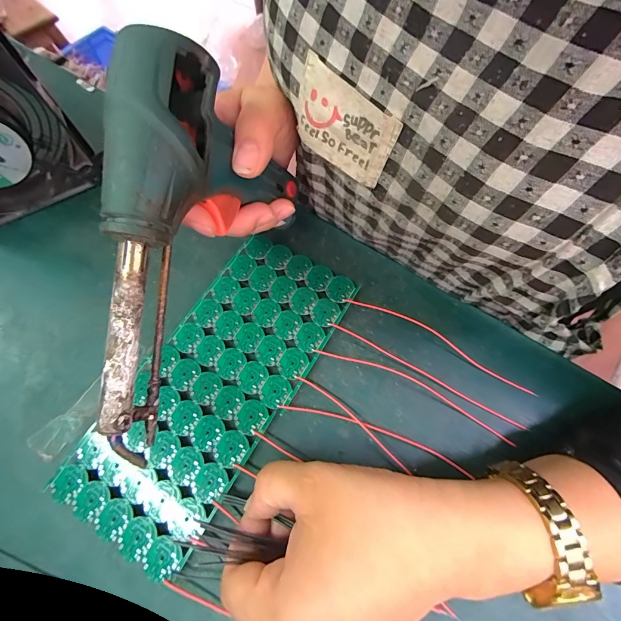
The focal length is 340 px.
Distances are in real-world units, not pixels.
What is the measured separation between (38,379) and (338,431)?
211 millimetres

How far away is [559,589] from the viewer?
0.14m

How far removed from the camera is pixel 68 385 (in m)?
0.24

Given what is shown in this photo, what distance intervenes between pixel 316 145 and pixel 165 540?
0.768 ft

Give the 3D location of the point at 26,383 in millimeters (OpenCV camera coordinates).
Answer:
(-197, 51, 236)

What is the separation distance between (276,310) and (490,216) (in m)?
0.15

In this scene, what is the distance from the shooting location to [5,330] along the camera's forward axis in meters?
0.25

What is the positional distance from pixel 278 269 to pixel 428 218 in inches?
4.99

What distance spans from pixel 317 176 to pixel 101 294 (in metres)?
0.19

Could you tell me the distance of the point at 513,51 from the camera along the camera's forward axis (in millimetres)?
113

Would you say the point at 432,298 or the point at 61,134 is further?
the point at 61,134

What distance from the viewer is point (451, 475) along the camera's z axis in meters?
0.20

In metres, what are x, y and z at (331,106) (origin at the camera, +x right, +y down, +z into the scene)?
(0.010, -0.097, 0.163)

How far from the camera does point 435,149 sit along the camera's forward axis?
13.8 centimetres

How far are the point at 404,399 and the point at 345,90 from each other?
0.18m

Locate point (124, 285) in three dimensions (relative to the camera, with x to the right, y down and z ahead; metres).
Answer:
(-0.077, -0.011, 0.141)

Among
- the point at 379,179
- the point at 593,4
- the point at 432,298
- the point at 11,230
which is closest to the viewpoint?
the point at 593,4

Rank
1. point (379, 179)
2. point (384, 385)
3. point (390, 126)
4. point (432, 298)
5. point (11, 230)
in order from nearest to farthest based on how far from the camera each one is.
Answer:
point (390, 126) < point (379, 179) < point (384, 385) < point (432, 298) < point (11, 230)

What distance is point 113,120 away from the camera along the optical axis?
13.2 centimetres

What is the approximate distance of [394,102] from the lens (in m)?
0.14

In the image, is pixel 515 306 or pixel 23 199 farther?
pixel 23 199

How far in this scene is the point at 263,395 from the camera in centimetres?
22.1

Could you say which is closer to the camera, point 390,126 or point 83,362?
point 390,126
